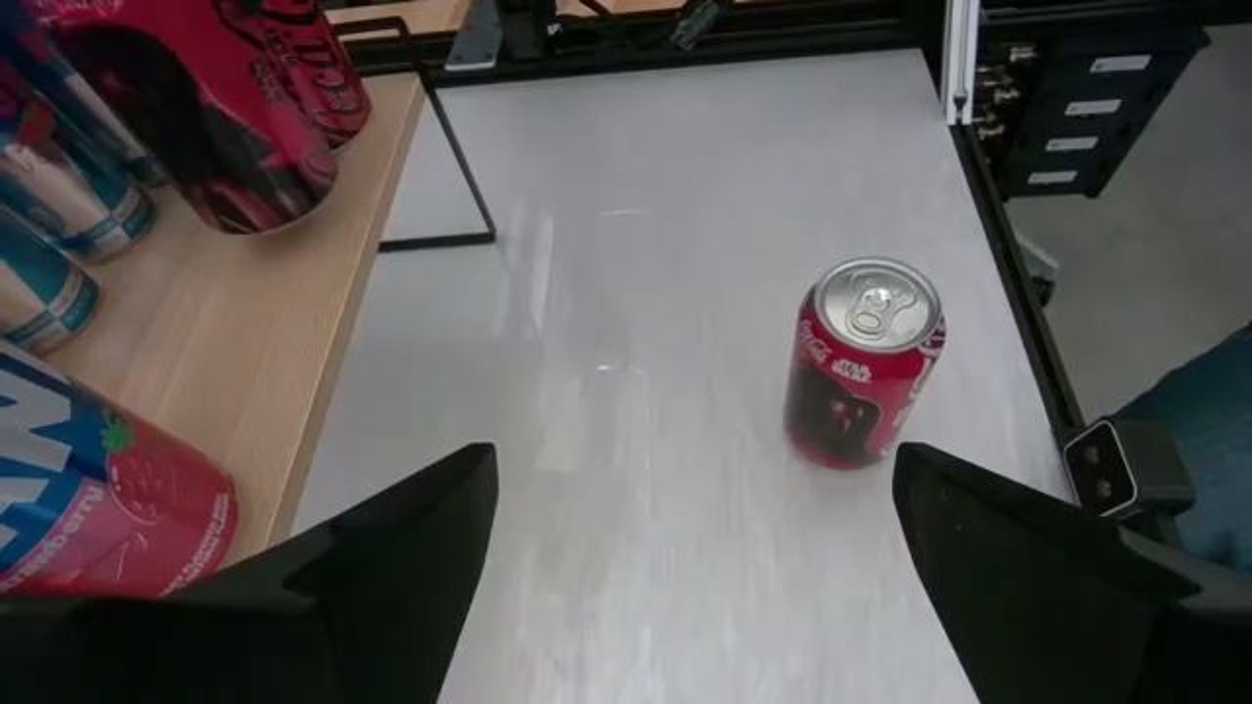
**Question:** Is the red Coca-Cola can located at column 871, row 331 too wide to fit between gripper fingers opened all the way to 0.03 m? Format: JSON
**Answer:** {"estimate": true}

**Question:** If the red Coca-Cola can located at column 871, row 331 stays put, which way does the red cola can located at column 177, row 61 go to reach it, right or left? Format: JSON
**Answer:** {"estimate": "right"}

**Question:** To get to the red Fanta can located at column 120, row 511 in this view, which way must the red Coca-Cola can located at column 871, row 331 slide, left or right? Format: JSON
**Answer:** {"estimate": "left"}

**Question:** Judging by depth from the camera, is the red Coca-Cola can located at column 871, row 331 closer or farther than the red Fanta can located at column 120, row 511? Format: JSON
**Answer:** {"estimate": "farther"}

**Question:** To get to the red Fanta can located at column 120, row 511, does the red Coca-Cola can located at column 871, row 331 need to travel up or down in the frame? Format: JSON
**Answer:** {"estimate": "down"}

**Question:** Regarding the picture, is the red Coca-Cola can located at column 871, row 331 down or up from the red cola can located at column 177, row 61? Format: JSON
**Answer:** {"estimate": "down"}

